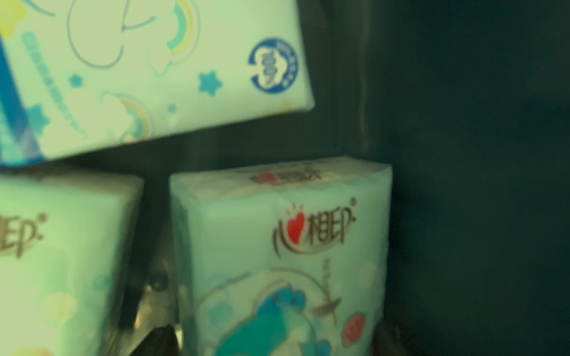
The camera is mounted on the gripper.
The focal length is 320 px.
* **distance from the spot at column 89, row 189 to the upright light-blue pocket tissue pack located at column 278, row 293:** 4.6 centimetres
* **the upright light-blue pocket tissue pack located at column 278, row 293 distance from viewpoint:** 6.9 centimetres
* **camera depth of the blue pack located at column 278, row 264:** 6.8 centimetres
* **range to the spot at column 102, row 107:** 6.1 centimetres
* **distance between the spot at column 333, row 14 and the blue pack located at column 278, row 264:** 6.8 centimetres
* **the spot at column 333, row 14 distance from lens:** 9.4 centimetres
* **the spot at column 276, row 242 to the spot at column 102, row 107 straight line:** 4.3 centimetres
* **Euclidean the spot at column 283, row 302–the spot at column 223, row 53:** 5.2 centimetres
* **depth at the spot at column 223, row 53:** 6.7 centimetres
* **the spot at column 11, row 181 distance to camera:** 5.8 centimetres
